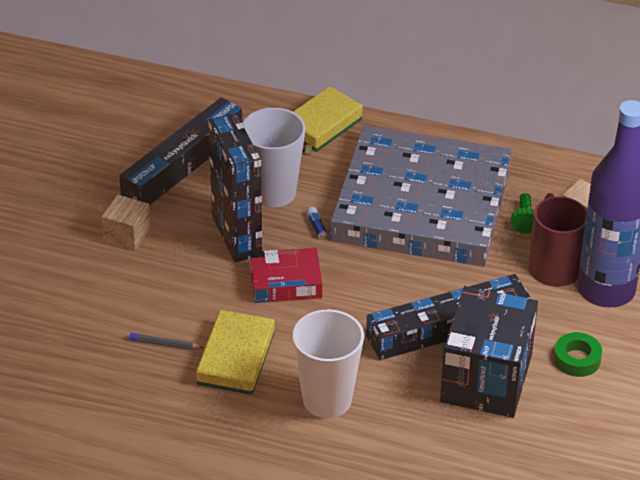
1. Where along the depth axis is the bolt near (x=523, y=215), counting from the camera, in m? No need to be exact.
2.8 meters
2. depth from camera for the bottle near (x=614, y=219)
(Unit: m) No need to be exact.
2.6 meters
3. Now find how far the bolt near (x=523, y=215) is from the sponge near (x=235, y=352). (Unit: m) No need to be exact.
0.4 meters
